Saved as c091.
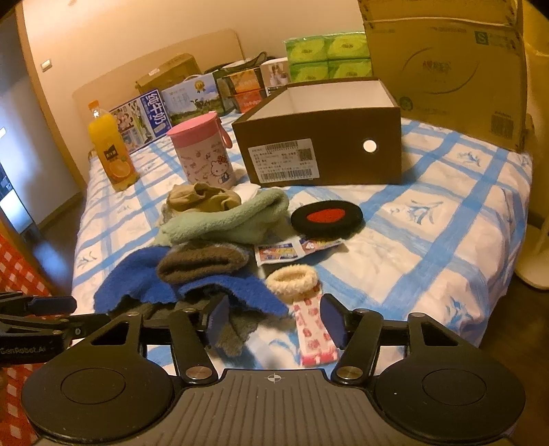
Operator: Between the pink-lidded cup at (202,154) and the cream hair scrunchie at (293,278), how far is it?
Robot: 260 mm
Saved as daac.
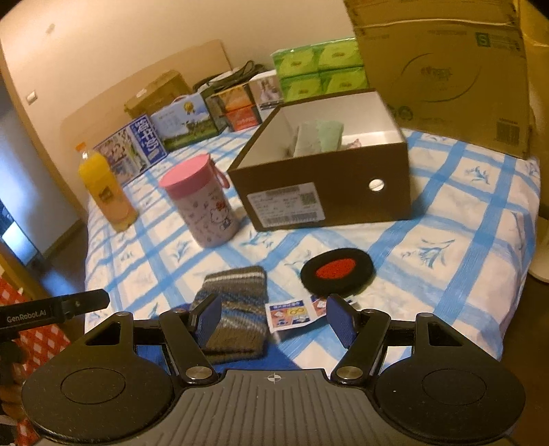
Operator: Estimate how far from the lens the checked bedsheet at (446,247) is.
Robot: 272 mm
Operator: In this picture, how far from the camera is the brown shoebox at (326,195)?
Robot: 340 mm
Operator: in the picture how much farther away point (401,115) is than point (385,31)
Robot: 140 mm
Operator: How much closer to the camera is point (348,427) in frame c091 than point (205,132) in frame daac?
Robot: 934 mm
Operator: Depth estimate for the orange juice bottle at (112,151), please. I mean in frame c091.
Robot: 564 mm
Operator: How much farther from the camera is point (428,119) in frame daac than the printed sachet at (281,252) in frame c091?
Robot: 180 mm
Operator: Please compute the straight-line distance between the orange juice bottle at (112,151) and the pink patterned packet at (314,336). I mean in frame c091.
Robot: 671 mm
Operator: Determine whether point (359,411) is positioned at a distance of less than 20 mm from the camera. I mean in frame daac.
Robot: No
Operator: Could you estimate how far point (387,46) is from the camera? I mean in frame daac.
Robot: 410 mm
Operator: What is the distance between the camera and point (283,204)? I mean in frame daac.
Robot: 368 mm
